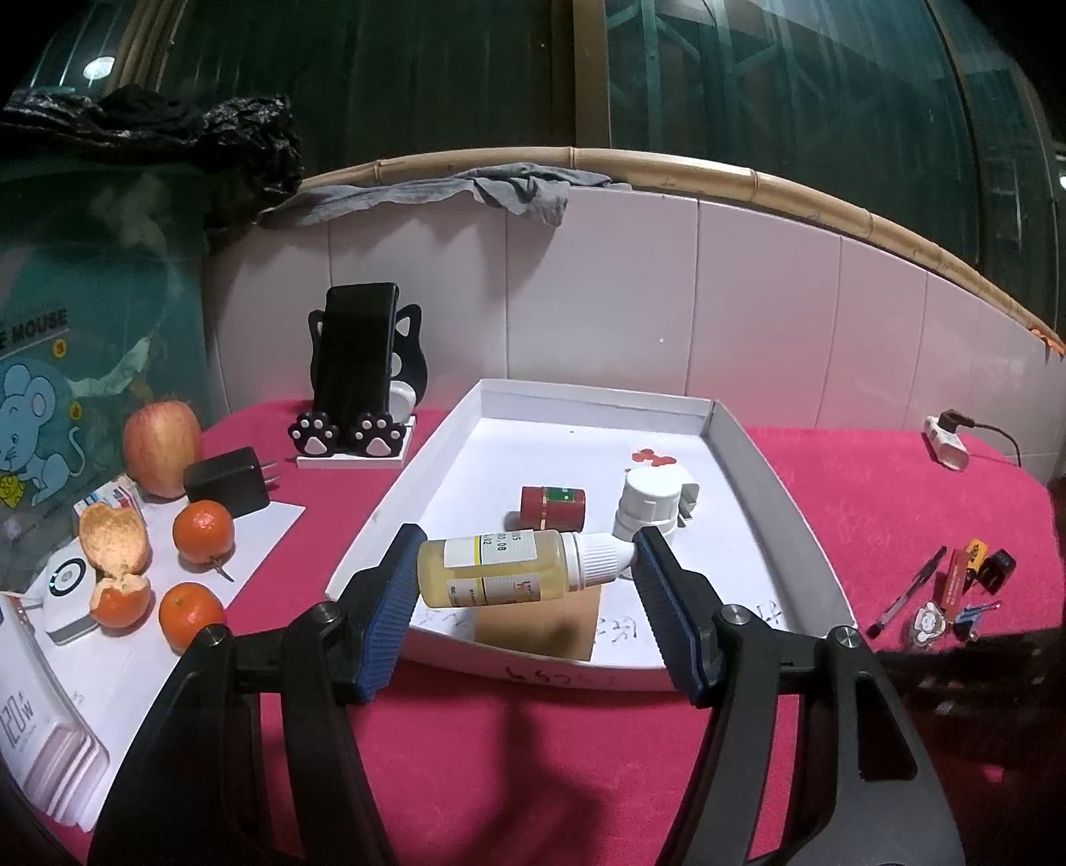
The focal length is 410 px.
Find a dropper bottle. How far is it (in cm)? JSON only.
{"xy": [524, 563], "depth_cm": 10.3}
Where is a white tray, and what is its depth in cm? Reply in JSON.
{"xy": [512, 434], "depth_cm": 39.8}
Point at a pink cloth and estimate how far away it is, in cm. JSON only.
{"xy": [483, 771], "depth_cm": 12.1}
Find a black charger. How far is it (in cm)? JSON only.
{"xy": [231, 479], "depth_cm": 24.2}
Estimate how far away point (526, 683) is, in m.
0.163
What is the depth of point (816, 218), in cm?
36.6
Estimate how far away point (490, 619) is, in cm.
15.0
